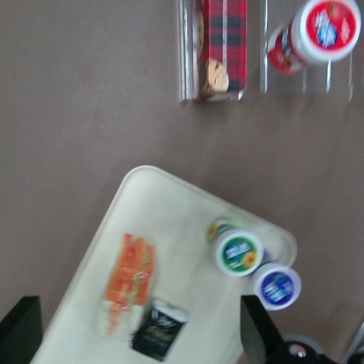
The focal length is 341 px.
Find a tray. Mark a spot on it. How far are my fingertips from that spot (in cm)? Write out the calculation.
Where the fingertips would meet: pixel (143, 299), depth ≈ 15.5 cm
Tray: pixel (178, 226), depth ≈ 47.3 cm
Ahead = object depth - fingertip depth = 47.3 - 15.5 = 31.8 cm
Right of the fingertips ≈ 2.8 cm
Down from the fingertips ≈ 0.8 cm
Straight-line distance = sqrt(ahead^2 + right^2 + down^2) = sqrt(31.8^2 + 2.8^2 + 0.8^2) = 31.9 cm
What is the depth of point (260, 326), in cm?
11.0
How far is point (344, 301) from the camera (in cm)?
50.4
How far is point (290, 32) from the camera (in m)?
0.303
